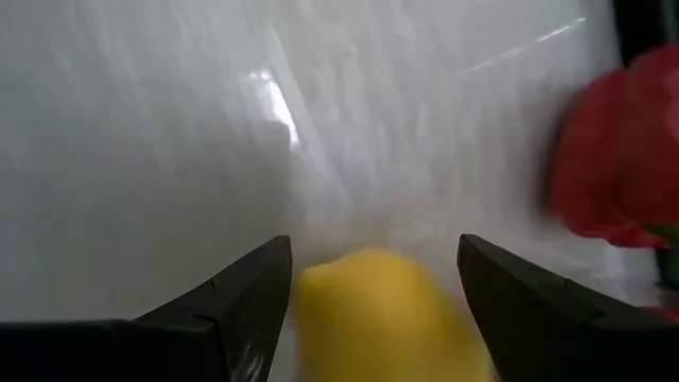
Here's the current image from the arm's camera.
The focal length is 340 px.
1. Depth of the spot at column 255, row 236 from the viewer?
118 mm.
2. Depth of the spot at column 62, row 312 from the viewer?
104 mm.
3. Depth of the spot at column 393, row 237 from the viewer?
133 mm.
